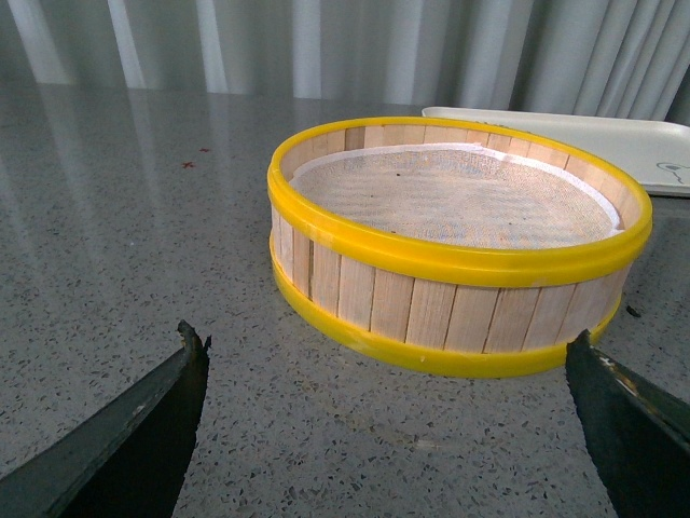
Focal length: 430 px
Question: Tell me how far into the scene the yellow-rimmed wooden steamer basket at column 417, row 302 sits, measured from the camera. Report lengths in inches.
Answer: 7.3

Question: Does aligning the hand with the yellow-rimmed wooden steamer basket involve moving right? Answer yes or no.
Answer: yes

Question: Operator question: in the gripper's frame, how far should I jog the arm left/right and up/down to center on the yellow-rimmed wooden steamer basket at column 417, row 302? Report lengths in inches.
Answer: 0.9 to the right; 1.5 down

